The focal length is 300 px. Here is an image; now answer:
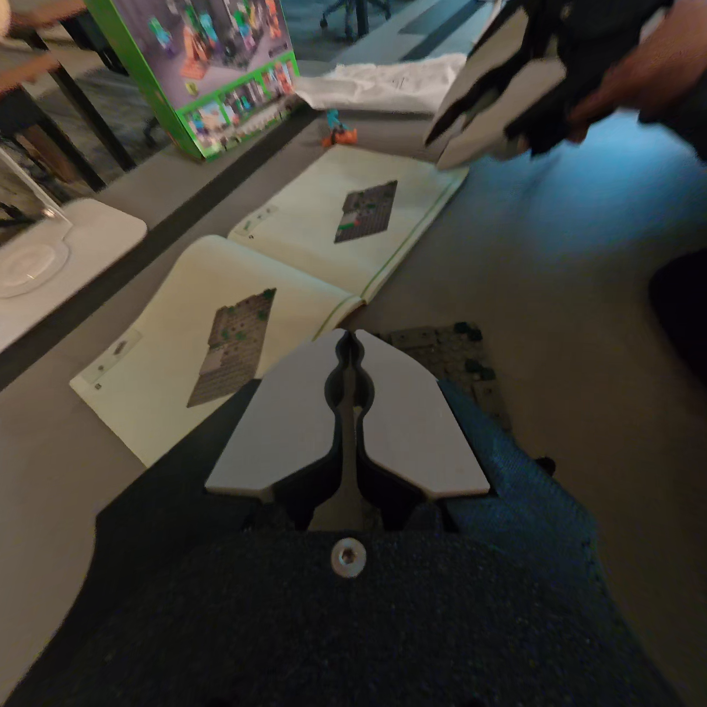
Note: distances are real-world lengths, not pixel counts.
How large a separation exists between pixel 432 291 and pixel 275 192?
23.3 centimetres

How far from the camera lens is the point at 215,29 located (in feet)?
1.125

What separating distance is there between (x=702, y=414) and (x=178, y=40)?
0.571 m

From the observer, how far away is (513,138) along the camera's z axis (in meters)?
0.219

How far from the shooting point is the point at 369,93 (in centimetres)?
37.8

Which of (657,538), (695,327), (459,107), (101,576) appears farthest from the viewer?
(459,107)

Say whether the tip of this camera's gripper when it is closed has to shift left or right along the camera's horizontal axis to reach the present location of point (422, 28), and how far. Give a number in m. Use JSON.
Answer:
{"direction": "right", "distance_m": 0.154}

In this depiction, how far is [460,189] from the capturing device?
307 mm

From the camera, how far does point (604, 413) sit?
183 millimetres

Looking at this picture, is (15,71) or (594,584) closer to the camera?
(594,584)

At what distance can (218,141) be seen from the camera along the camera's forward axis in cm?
39.5

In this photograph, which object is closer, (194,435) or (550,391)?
(194,435)

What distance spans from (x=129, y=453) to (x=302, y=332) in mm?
150

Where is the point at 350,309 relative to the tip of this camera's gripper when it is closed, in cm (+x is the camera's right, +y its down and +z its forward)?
(-0.1, -2.5, 8.4)

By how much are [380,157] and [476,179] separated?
0.116 meters

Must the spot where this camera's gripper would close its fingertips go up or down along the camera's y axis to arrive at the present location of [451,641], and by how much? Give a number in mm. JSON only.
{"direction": "down", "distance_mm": 49}

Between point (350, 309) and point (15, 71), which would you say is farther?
point (15, 71)

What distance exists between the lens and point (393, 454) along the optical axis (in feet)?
0.234

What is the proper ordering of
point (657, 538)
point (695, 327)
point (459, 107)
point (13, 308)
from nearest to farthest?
point (657, 538), point (695, 327), point (459, 107), point (13, 308)

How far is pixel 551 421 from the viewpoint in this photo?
185 mm

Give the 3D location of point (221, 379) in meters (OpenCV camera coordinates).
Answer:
(-0.101, 0.020, 0.227)

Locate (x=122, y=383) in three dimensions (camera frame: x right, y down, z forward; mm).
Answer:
(-188, 24, 241)

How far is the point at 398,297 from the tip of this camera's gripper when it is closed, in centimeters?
11.8

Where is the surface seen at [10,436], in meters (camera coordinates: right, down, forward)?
(-0.266, 0.065, 0.230)

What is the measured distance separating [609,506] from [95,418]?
13.63 inches

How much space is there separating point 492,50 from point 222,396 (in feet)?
1.058

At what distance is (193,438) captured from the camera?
0.243 feet
